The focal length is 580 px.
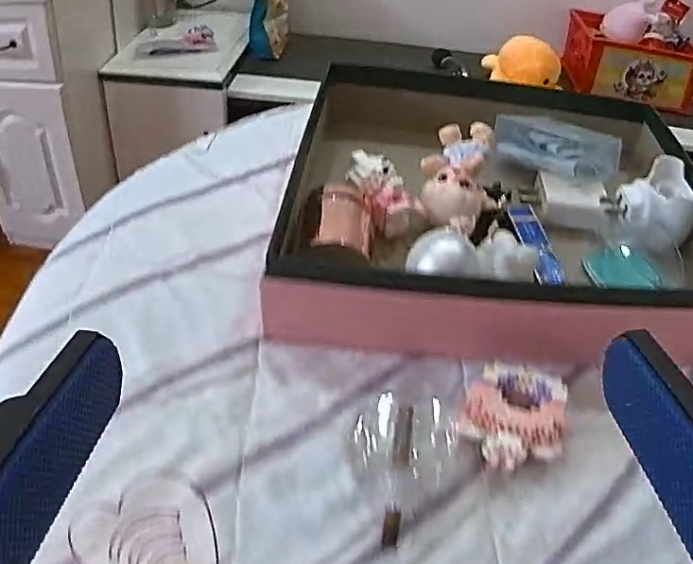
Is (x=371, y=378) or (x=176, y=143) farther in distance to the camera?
(x=176, y=143)

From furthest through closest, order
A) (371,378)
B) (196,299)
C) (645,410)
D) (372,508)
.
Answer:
1. (196,299)
2. (371,378)
3. (372,508)
4. (645,410)

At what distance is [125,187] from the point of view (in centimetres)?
40.0

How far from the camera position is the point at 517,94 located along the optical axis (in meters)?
0.442

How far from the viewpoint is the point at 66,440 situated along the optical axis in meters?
0.092

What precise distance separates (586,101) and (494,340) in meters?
0.257

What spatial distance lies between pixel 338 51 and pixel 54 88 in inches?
27.20

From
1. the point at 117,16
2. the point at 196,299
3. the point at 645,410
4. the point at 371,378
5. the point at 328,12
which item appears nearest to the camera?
the point at 645,410

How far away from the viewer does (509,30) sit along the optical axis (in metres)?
1.372

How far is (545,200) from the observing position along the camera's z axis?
0.382m

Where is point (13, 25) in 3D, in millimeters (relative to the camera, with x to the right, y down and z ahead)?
(-657, -465, 918)

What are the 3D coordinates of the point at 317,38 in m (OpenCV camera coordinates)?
(-0.078, -0.622, 1.406)

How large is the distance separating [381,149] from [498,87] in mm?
109

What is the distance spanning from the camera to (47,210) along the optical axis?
1251 millimetres

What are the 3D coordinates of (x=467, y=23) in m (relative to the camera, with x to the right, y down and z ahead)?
(0.315, -0.658, 1.373)

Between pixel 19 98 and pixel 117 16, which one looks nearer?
pixel 19 98

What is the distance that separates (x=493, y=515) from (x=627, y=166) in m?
0.344

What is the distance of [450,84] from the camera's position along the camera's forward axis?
0.444m

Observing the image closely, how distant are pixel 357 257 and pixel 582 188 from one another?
7.37 inches

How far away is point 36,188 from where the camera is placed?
47.44 inches

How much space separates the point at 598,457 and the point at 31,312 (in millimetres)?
316

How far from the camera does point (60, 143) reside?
1110mm

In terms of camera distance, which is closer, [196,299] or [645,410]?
[645,410]
